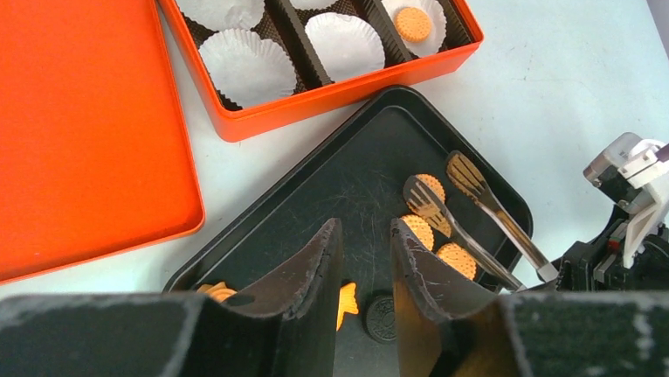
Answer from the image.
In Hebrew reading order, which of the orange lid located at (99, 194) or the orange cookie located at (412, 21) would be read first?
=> The orange cookie
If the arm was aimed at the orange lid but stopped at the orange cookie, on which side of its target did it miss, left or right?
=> Right
